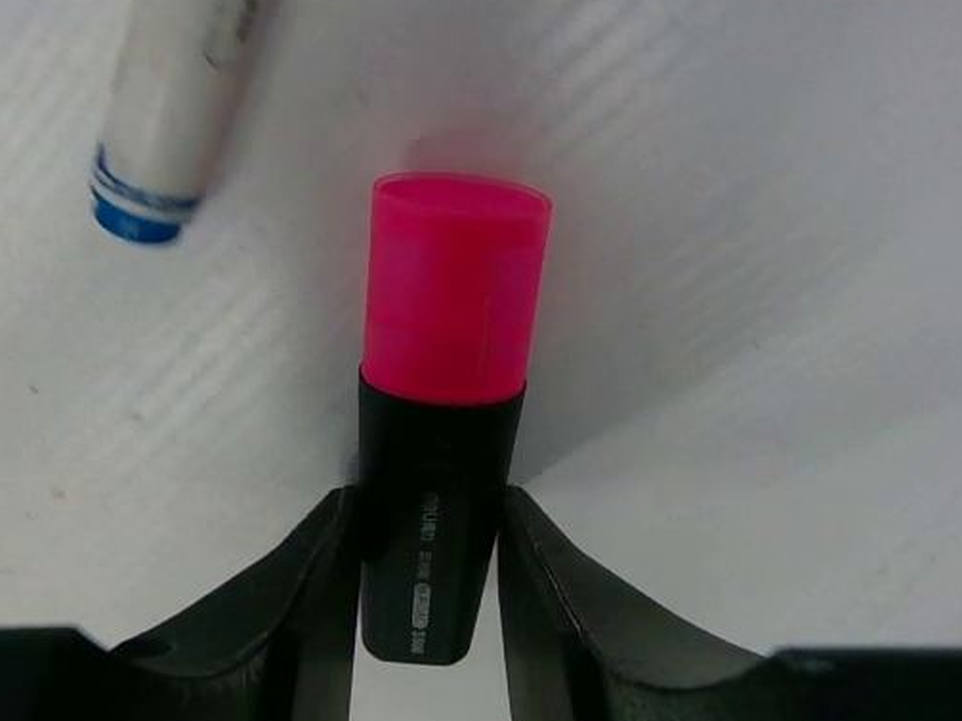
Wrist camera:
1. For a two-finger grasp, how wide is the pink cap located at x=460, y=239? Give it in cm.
2.6 centimeters
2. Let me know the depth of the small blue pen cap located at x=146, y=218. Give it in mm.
107 millimeters
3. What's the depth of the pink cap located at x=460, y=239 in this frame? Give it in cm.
10.4 centimeters
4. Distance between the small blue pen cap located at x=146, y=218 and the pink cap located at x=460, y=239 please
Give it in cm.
4.5 centimeters
